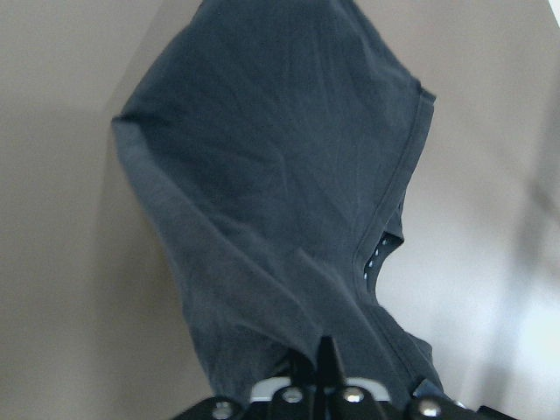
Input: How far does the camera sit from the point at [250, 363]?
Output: 18.4 centimetres
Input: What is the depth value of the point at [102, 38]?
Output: 27.9 centimetres
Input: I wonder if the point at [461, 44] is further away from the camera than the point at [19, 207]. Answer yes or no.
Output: Yes
